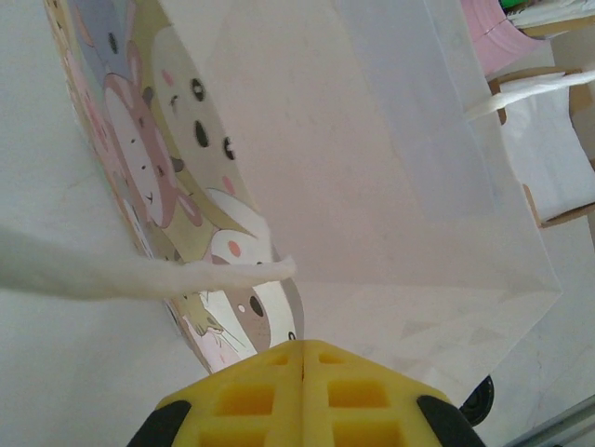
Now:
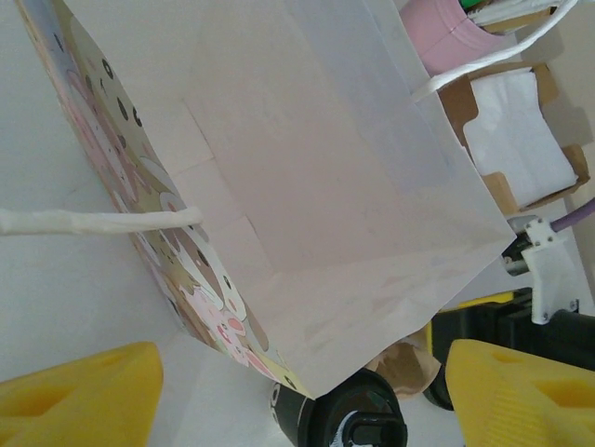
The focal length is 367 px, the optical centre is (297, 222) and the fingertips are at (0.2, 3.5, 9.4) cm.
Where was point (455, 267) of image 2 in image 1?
[490, 324]
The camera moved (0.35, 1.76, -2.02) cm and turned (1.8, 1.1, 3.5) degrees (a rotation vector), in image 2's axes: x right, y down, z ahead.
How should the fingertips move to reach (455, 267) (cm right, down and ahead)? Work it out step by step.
Match in image 1: (490, 324)
Lens distortion: small
With the camera's turn undone = (490, 324) rotated by (-1.8, -1.1, -3.5) degrees = (489, 324)
Shift in y = 324 - 267 = 57 px
Pixels from centre = 324 - 222 = 102 px
Depth = (focal length * move down - pixels from centre * move ahead) / shift = (367 * 1.76 - 102 * (-2.02)) / 57 = (645.92 - (-206.04)) / 57 = 851.96 / 57 = 14.9 cm
Right of the camera = (x - centre x) * depth / focal length = (455 - 297) * 14.9 / 367 = 6.4 cm
Down from the camera = (y - centre y) * depth / focal length = (267 - 222) * 14.9 / 367 = 1.8 cm
Offset = (right, down, depth) - fingertips = (6.4, 1.8, 14.9) - (0.2, 3.5, 9.4) = (6.2, -1.7, 5.5) cm
Would the fingertips close on that exact spot? no
